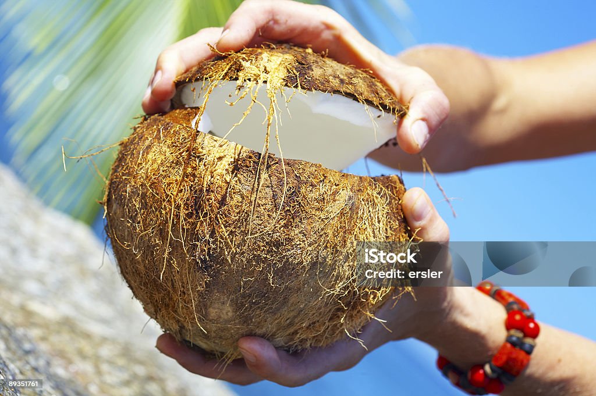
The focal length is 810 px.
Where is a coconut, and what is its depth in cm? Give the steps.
Pixel: (255, 203)
Opposite edges: (201, 348), (313, 53)
Span in pixels = sqrt((313 - 201)**2 + (348 - 53)**2) = 316 px
Real span ~ 11.4 cm
Depth = focal length * real span / span in pixels = 810 * 11.4 / 316 = 29.2 cm
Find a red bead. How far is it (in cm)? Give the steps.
Pixel: (511, 359)
Opposite edges: (495, 354), (527, 364)
Span in pixels = sqrt((527 - 495)**2 + (364 - 354)**2) = 34 px
Real span ~ 1.5 cm
Depth = focal length * real span / span in pixels = 810 * 1.5 / 34 = 35.7 cm
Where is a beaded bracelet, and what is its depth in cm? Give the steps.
Pixel: (504, 354)
Opposite edges: (471, 393), (525, 303)
Span in pixels = sqrt((525 - 471)**2 + (393 - 303)**2) = 105 px
Real span ~ 4.8 cm
Depth = focal length * real span / span in pixels = 810 * 4.8 / 105 = 37.0 cm
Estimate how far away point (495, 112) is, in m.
0.438
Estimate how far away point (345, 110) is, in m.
0.309
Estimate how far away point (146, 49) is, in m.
0.443
